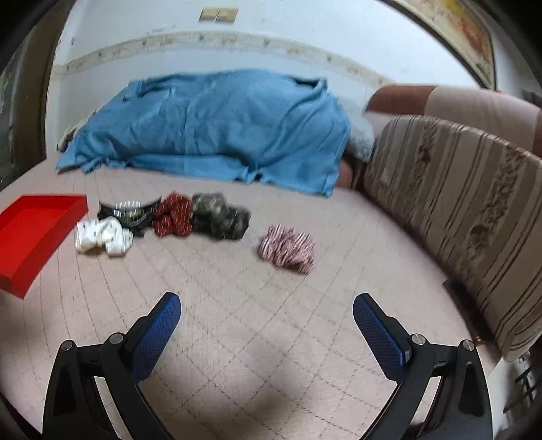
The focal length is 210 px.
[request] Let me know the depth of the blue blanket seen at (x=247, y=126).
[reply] Depth: 53.5 centimetres.
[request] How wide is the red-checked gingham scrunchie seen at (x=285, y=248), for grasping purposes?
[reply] I'd say 7.7 centimetres.
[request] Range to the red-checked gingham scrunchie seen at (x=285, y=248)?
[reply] 27.9 centimetres, roughly.
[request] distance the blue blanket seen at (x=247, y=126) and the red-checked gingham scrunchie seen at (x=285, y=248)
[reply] Somewhere around 42.2 centimetres.
